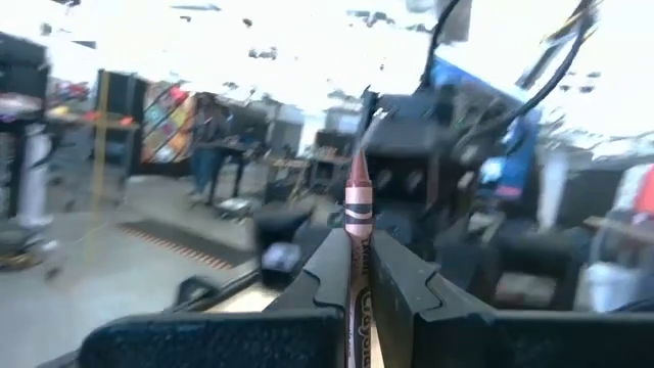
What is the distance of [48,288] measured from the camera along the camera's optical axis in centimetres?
197.8

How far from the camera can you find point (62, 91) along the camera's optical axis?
382.9 centimetres

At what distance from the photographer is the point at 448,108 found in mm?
245

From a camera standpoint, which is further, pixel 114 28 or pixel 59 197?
pixel 114 28

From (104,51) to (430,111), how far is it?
550.6 cm

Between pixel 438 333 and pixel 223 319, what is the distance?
33 millimetres

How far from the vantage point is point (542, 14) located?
10.654 ft

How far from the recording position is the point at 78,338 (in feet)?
5.294

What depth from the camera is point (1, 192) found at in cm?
264.8

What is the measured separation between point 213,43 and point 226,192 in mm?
2189

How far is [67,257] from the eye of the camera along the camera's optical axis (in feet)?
7.924

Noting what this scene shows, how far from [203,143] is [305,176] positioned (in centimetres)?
148.5

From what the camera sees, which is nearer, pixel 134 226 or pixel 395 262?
pixel 395 262

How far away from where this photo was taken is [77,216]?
327.3cm

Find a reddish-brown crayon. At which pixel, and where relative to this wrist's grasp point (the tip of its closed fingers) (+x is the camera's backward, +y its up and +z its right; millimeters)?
(357,205), offset (11, 14, -2)

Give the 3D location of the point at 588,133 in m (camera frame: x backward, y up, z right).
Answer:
(-3.657, 0.602, 2.882)

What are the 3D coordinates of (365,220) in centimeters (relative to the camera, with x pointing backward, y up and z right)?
(-9.8, -1.0, 1.0)

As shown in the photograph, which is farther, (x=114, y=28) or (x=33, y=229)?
(x=114, y=28)
